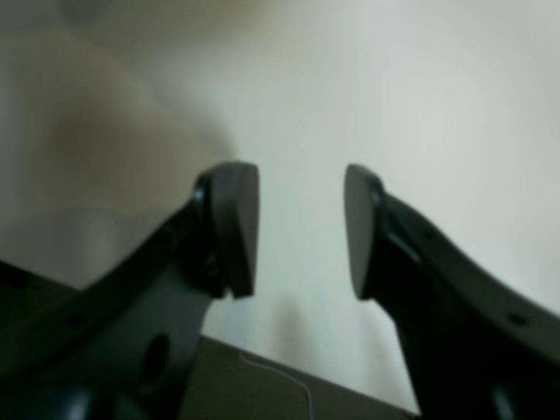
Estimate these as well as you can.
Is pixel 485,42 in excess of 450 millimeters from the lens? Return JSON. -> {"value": false}
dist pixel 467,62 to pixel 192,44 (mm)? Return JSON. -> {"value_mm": 159}
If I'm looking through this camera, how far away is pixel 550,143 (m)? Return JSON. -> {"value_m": 0.181}
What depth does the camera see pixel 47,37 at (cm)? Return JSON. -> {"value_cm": 17.4}
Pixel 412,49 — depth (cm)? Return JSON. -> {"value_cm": 18.2}
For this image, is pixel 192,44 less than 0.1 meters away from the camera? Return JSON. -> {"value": false}
